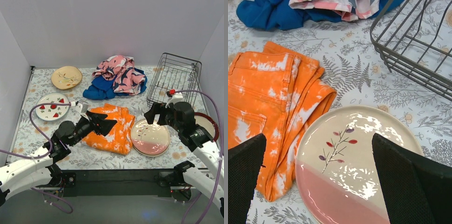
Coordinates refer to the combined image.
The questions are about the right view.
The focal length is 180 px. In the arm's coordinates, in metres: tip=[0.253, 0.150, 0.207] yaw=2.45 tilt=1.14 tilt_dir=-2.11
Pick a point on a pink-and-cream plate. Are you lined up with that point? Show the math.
Pink-and-cream plate: at (357, 172)
Spot straight below the gripper: (352, 149)
Gap right in the picture ≈ 0.004 m
Gap up in the picture ≈ -0.039 m
Picture right, in the arm's axes = (cos(yaw), sin(yaw)) = (cos(2.45), sin(2.45)) = (-0.770, 0.638)
Picture up, in the arm's axes = (-sin(yaw), cos(yaw)) = (-0.638, -0.770)
Move = gap right · picture right + gap up · picture up = 0.004 · (-0.770, 0.638) + (-0.039) · (-0.638, -0.770) = (0.022, 0.033) m
Target = tip + move = (0.253, 0.150) + (0.022, 0.033) = (0.275, 0.183) m
Length of the move = √(0.022² + 0.033²) = 0.040 m
Lined up (within 0.02 m)? 0.040 ≥ 0.02, so no
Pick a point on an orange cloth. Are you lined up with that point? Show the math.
Orange cloth: at (268, 107)
Spot straight below the gripper: (352, 149)
Gap right in the picture ≈ -0.158 m
Gap up in the picture ≈ 0.082 m
Picture right, in the arm's axes = (cos(yaw), sin(yaw)) = (cos(2.45), sin(2.45)) = (-0.770, 0.638)
Picture up, in the arm's axes = (-sin(yaw), cos(yaw)) = (-0.638, -0.770)
Move = gap right · picture right + gap up · picture up = -0.158 · (-0.770, 0.638) + 0.082 · (-0.638, -0.770) = (0.069, -0.164) m
Target = tip + move = (0.253, 0.150) + (0.069, -0.164) = (0.322, -0.014) m
Length of the move = √(0.069² + (-0.164)²) = 0.178 m
Lined up (within 0.02 m)? 0.178 ≥ 0.02, so no
